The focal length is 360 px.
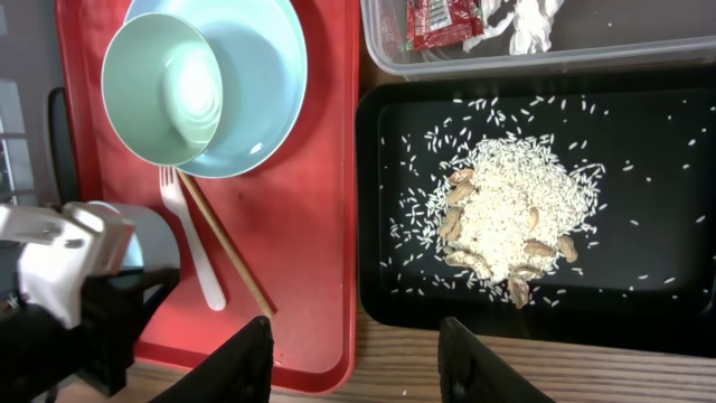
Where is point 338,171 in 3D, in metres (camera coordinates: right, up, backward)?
(-0.014, 0.025, -0.318)

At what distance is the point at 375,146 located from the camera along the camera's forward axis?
30.0 centimetres

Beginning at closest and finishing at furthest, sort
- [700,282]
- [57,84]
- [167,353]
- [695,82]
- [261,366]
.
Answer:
1. [261,366]
2. [695,82]
3. [700,282]
4. [57,84]
5. [167,353]

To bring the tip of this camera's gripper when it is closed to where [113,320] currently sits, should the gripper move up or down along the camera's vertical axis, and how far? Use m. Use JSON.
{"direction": "down", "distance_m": 0.046}

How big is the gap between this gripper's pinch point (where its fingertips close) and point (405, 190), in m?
0.219

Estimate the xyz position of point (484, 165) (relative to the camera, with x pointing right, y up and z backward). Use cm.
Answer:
(10.2, 2.8, -28.4)

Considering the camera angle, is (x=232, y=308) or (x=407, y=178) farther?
(x=232, y=308)

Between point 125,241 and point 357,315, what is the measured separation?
20.0cm

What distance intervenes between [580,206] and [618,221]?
0.029 m

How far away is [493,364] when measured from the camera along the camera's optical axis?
2.65 inches

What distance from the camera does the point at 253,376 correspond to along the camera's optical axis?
78mm

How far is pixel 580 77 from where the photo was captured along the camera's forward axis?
9.88 inches

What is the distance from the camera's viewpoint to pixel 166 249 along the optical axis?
0.339 metres

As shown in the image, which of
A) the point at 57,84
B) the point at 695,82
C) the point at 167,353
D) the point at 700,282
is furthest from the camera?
the point at 167,353

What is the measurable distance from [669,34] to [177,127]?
395 mm

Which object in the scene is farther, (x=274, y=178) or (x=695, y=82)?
(x=274, y=178)

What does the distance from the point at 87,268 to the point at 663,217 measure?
40.4 centimetres

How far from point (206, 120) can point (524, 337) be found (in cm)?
32.6

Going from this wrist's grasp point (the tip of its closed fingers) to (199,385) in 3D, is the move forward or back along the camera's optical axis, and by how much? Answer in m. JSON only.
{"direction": "back", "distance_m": 0.035}

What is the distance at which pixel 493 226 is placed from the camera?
286 mm

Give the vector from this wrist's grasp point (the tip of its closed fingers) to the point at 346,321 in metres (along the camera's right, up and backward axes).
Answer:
(-0.008, -0.078, -0.244)

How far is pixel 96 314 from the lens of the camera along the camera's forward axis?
24.0 cm

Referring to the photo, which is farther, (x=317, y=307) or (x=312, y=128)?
(x=317, y=307)

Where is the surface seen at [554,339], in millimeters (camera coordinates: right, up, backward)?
(149, -103, -268)

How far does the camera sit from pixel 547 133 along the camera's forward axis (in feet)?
0.888

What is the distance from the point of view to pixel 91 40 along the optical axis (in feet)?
1.165

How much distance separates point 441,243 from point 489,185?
0.062 meters
